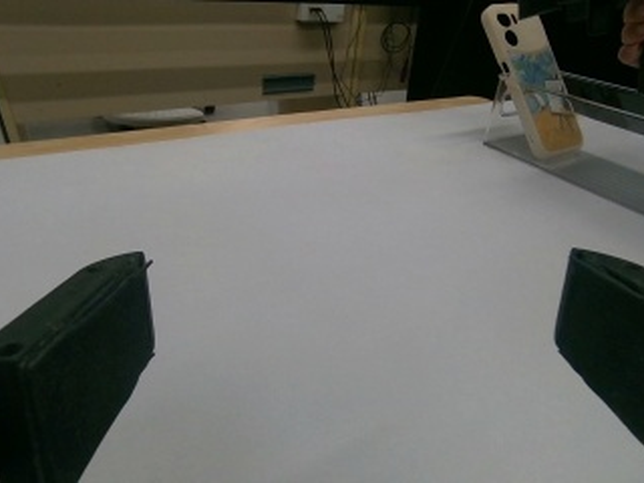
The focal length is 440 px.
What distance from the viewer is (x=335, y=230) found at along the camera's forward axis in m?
0.307

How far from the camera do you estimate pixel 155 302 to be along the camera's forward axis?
0.229 metres

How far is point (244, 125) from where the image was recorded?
1.757ft

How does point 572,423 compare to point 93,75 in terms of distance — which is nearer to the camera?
point 572,423

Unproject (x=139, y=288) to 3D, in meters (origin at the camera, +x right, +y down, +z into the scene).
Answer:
(-0.035, 0.009, 0.084)

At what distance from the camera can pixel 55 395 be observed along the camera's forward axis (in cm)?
5.9

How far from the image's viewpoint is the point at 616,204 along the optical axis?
0.382 metres

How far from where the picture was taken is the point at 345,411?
184mm

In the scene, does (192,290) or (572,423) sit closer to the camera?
(572,423)

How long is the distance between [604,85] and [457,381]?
39.1cm

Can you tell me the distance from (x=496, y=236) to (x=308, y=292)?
0.154 metres

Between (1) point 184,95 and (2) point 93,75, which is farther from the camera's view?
(1) point 184,95

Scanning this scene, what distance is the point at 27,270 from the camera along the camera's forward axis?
242 mm

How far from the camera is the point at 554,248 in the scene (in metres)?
0.311

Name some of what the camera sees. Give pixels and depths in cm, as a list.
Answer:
- case (530, 81): 45.0 cm

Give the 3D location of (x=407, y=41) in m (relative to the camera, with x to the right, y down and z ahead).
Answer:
(0.342, -0.805, 1.759)

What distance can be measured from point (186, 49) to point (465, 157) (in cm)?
120.5

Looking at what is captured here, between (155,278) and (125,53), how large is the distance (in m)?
1.290
